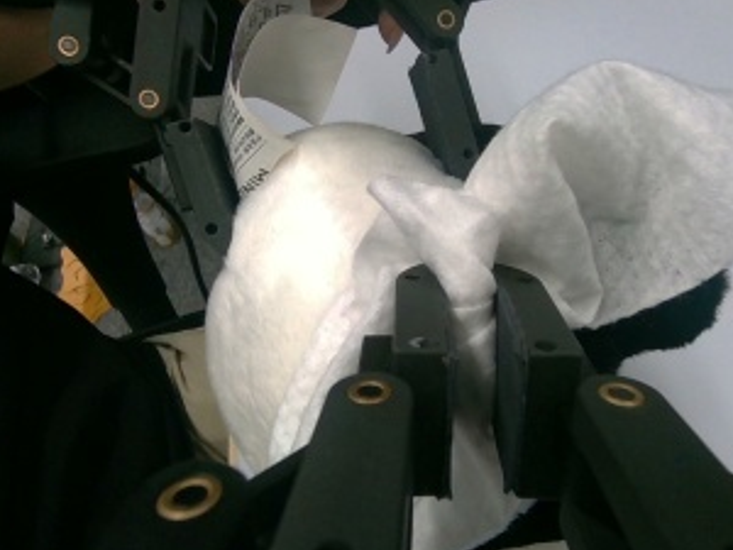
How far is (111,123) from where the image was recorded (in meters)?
0.447

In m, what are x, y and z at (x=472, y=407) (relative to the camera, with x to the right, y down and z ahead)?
(0.019, 0.023, 0.093)

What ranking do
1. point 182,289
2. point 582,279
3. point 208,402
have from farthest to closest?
1. point 182,289
2. point 208,402
3. point 582,279

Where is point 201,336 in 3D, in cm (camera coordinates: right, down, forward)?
(-14.2, 5.3, 47.5)

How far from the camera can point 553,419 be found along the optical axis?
2.85 inches

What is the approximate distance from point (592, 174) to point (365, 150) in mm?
58

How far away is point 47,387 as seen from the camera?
0.383 m

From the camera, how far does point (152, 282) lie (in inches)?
24.64

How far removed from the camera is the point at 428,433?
77 millimetres

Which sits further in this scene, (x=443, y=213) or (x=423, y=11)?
(x=423, y=11)

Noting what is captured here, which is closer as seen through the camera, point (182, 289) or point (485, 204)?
point (485, 204)

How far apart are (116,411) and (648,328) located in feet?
1.196

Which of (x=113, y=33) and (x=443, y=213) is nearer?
(x=443, y=213)

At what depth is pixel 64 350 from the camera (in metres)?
0.417

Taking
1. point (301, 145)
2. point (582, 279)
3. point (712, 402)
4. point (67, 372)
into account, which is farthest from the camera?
point (67, 372)

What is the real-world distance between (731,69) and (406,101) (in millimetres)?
266

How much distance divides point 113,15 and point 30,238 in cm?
150.2

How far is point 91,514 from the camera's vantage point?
355mm

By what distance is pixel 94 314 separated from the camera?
124.3cm

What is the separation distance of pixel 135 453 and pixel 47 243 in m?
1.213

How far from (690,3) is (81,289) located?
1291 mm

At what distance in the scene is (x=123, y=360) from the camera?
43.9 centimetres

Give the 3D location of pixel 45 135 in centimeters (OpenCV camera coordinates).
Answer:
(-25.4, -11.1, 44.1)
